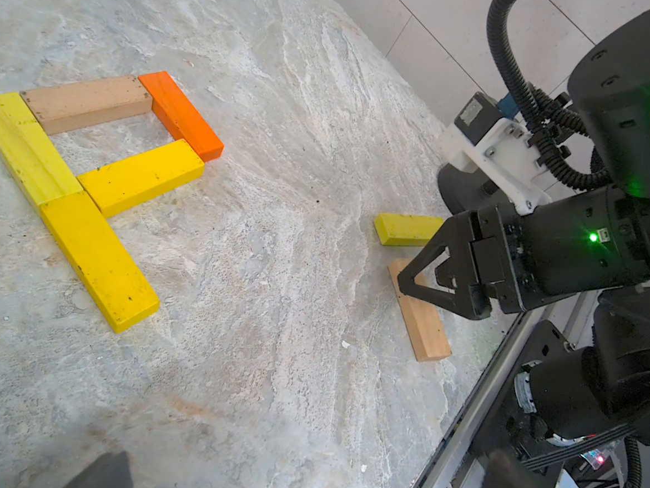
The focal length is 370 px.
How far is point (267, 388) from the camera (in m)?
0.25
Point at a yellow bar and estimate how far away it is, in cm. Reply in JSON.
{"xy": [403, 230], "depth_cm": 38.1}
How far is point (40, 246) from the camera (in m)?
0.23
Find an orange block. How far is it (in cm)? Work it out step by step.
Position in the image: (185, 123)
Edges: (146, 74), (213, 159)
Size in the image = √((213 - 146)² + (159 - 74)²) = 108 px
Physical size ≈ 9.3 cm
Depth = focal length · physical size / size in the image = 370 · 9.3 / 108 = 31.9 cm
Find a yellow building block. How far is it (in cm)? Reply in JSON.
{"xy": [44, 177], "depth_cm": 24.4}
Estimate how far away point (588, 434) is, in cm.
29.9
